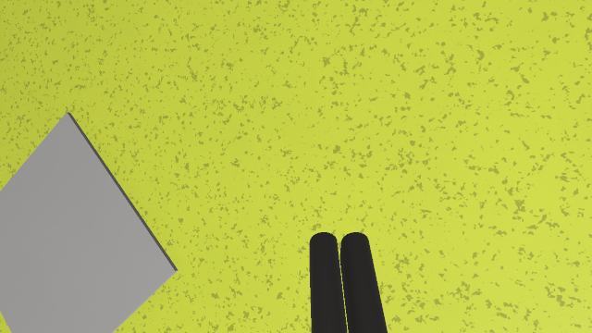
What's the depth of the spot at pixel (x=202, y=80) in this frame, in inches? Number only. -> 6.6
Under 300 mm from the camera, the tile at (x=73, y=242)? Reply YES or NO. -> YES
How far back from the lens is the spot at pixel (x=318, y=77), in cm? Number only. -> 15.1
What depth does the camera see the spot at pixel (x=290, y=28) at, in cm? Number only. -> 15.5
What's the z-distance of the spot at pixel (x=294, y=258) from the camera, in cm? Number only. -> 15.1
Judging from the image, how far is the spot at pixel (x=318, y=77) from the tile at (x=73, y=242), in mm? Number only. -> 131
